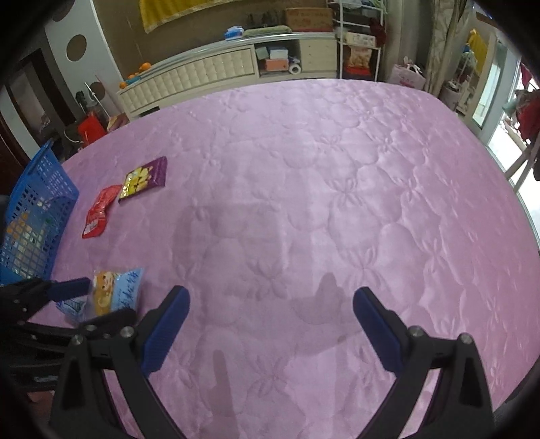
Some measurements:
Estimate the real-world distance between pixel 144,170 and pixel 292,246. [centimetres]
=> 21.8 cm
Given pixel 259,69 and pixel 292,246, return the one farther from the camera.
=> pixel 259,69
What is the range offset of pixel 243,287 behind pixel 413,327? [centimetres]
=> 8.5 cm
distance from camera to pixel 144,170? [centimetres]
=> 23.0 cm
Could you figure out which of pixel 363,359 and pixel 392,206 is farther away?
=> pixel 392,206
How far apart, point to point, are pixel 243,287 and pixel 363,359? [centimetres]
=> 10.2 cm
